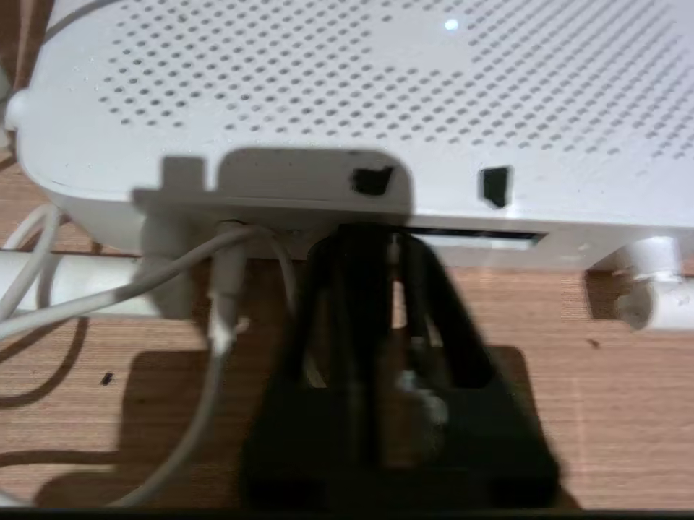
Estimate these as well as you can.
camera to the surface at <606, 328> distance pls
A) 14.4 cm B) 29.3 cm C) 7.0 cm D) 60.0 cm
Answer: A)
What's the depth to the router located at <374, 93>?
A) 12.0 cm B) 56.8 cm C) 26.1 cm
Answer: A)
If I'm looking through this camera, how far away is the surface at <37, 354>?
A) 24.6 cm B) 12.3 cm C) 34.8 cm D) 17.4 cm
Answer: B)
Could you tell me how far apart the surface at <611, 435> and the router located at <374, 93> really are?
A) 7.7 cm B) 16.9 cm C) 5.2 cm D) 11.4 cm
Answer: D)
